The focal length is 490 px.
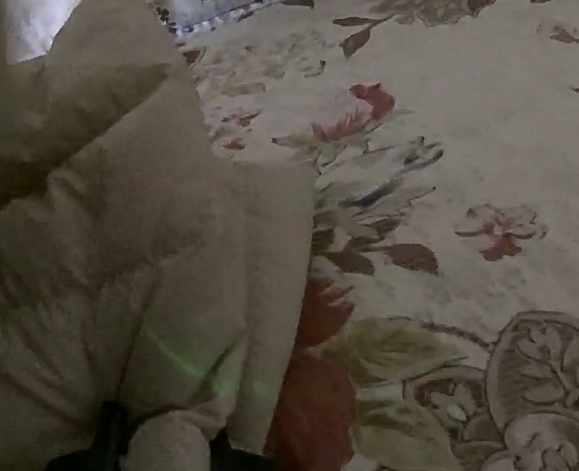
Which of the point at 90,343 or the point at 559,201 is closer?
the point at 90,343

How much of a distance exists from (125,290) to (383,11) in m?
0.244

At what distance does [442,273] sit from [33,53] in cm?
29.2

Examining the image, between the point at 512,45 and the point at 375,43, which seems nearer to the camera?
the point at 512,45

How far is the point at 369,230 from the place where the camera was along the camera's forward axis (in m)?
0.174

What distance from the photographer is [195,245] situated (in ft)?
0.402

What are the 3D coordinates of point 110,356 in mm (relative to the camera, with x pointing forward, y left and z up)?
(114, 45, -30)

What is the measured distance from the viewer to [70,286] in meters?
0.117

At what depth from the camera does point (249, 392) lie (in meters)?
0.121

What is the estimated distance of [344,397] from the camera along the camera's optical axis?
13.6 centimetres

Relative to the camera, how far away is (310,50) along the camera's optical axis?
0.268 metres

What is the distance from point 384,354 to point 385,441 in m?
0.027

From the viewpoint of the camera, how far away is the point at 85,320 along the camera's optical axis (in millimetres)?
115

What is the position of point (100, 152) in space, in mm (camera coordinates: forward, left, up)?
(117, 47, 22)

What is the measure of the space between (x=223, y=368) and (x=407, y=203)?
0.323ft

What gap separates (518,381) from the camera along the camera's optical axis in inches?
4.88

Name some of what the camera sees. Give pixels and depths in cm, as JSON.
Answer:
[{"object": "floral bedsheet", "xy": [557, 181], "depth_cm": 16.3}]

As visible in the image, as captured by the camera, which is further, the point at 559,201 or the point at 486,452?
the point at 559,201
